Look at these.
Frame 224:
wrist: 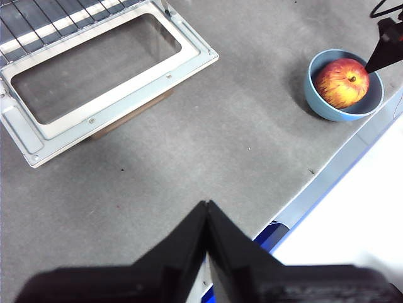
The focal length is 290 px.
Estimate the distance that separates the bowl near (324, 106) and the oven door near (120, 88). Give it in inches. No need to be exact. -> about 11 in
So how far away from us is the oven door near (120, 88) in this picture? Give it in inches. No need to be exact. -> about 15 in
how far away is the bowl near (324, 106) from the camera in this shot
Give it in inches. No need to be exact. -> about 17 in
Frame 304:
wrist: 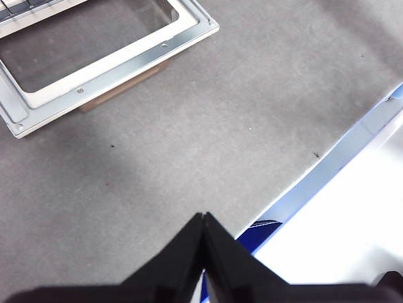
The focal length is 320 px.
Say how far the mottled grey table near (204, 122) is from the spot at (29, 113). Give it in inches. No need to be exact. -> about 8 in
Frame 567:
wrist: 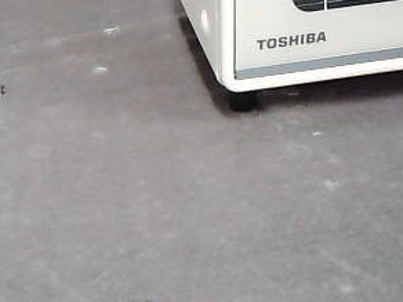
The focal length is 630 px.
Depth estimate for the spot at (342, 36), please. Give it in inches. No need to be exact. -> about 15 in
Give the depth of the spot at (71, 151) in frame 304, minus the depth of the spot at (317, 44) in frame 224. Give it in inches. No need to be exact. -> -5 in
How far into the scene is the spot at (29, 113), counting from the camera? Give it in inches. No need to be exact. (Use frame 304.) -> about 14 in
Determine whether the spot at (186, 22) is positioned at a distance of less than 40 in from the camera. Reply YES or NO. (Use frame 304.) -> YES
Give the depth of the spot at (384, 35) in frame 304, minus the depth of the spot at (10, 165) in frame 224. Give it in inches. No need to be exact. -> 7 in
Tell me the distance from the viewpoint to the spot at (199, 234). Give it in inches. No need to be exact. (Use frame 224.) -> about 4 in
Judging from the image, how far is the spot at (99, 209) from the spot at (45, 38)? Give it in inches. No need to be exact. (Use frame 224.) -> about 10 in
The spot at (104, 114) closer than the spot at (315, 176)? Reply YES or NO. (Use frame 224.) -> YES
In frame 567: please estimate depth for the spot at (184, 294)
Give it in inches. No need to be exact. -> about 11 in
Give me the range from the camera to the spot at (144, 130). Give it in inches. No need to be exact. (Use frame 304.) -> about 16 in
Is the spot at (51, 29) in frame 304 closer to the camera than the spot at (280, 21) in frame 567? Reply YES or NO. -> NO
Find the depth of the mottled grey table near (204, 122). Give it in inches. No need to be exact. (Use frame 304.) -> about 17 in
